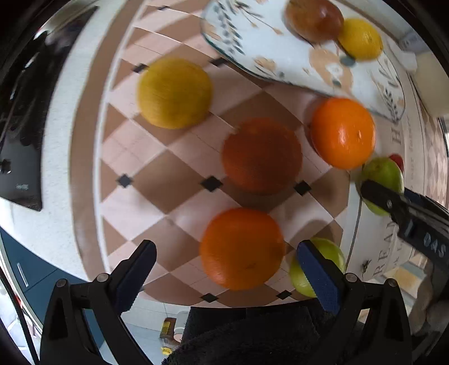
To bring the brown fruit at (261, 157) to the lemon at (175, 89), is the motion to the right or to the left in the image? left
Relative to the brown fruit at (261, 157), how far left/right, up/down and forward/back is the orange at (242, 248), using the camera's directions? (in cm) left: 1.0 cm, then down: 5.6 cm, then forward: 0.7 cm
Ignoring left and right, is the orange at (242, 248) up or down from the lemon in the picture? down
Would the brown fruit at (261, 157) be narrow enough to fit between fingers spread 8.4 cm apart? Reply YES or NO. YES
